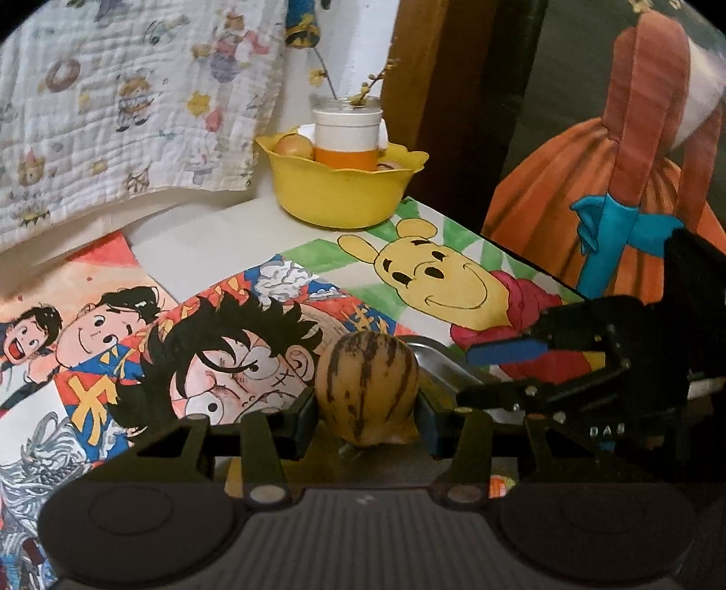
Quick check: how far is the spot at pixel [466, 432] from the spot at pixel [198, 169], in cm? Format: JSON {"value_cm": 38.1}
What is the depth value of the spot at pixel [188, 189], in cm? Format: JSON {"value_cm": 35.7}
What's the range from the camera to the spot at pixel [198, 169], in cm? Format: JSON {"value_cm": 32.6}
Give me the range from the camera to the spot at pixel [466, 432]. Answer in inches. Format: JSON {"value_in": 3.6}
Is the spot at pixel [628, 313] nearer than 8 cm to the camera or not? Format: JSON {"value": false}
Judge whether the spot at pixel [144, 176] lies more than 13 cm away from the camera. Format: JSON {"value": true}
